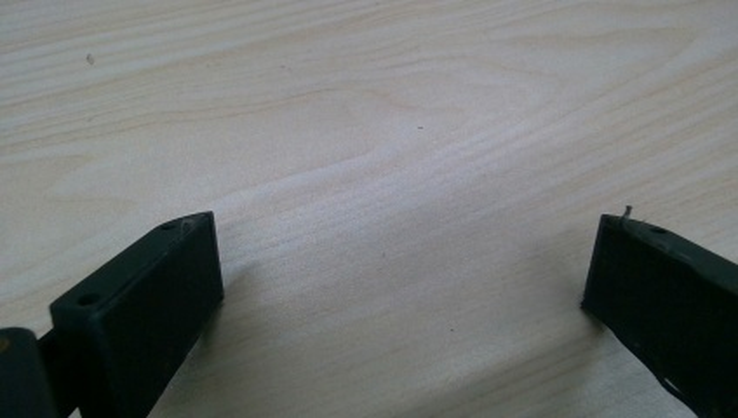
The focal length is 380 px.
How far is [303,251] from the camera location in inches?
4.13

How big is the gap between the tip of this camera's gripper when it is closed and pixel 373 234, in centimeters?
1.1

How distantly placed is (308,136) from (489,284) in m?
0.070

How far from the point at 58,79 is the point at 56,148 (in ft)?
0.105

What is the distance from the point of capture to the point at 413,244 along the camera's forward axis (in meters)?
0.105

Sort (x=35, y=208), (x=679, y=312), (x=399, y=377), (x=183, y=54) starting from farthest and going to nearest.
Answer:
(x=183, y=54)
(x=35, y=208)
(x=399, y=377)
(x=679, y=312)

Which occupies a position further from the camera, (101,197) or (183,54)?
(183,54)

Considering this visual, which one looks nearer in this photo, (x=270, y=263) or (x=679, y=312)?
(x=679, y=312)

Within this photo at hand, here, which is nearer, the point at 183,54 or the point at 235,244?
the point at 235,244

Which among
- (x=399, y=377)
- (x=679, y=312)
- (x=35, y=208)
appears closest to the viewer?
(x=679, y=312)

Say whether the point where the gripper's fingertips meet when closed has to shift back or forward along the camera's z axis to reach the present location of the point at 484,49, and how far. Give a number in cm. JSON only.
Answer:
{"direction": "forward", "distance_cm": 2.5}

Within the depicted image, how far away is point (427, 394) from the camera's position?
0.089 m

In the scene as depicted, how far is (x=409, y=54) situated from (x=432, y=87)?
0.018 m

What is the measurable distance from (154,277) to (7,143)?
10.4cm

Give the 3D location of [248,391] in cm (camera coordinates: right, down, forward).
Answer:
(-2.9, 4.4, 9.0)

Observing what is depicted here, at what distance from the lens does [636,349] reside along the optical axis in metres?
0.074

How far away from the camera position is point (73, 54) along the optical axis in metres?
0.140

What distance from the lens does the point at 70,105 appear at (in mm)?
129

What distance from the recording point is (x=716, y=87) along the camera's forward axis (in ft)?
0.422

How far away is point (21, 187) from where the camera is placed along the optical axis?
0.377ft

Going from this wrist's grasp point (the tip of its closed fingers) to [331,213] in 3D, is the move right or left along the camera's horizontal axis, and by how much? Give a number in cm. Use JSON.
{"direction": "left", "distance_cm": 2.0}

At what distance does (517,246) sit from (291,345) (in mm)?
66

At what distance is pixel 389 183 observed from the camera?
0.114 meters

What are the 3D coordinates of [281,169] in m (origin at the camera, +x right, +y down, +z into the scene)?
(-0.027, -0.012, 0.116)

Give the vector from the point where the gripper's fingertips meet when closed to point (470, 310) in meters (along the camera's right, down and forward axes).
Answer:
(0.017, 0.019, -0.016)

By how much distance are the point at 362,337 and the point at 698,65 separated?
0.492 feet

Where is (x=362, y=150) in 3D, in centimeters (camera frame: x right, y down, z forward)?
(-0.2, -1.8, 11.9)
